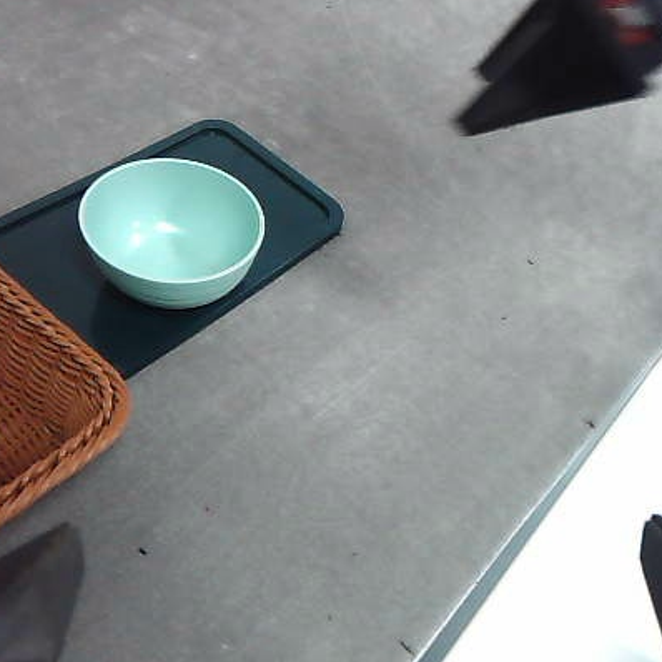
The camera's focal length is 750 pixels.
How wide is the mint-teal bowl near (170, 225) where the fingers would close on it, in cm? 12.0 cm
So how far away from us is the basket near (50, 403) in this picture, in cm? 44.5 cm
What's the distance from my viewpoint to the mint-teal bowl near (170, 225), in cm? 56.8 cm
